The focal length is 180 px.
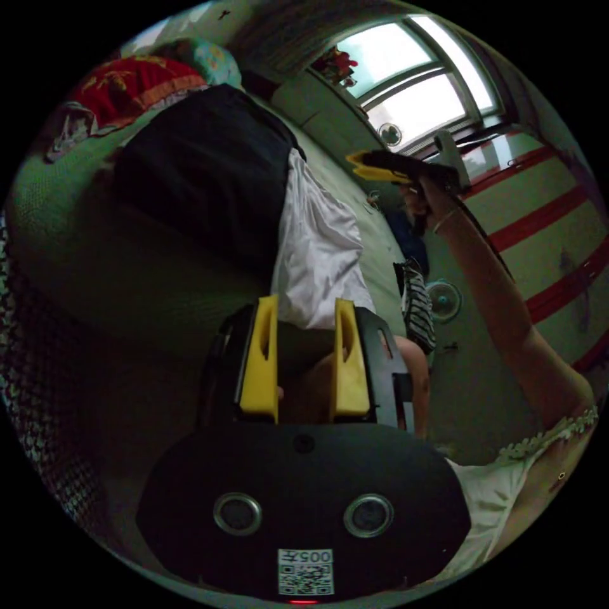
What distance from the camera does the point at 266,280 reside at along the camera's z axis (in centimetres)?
28.6

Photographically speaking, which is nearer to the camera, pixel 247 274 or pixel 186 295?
pixel 186 295

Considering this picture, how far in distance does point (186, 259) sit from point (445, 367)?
6.115 ft

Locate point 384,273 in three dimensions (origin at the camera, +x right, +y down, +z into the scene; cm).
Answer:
(35.0, -16.4, 76.8)

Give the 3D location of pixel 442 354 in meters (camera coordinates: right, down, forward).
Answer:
(1.230, 0.411, 1.329)

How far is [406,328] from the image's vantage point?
2.279ft

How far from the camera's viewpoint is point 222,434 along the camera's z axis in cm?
4.6

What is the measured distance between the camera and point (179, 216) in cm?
15.8

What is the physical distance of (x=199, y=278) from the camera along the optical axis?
208 mm

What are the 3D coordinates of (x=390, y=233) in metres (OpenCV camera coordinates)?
(0.820, -0.750, 1.574)

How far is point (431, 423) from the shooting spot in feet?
3.944

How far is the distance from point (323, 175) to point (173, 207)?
2.725ft

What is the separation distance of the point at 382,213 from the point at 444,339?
5.050 ft

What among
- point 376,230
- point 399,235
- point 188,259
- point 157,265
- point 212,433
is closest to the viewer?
point 212,433

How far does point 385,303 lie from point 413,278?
31.4 cm

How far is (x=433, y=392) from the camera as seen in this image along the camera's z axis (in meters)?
1.284

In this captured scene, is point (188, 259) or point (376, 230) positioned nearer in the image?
point (188, 259)

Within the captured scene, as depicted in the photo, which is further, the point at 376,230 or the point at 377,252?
the point at 376,230

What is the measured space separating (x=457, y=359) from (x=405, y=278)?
3.600 feet

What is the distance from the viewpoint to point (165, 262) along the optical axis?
172 mm

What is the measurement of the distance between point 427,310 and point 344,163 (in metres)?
1.739

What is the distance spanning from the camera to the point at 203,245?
20.8 cm

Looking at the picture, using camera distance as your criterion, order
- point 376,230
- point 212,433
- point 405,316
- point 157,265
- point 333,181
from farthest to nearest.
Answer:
point 376,230, point 333,181, point 405,316, point 157,265, point 212,433
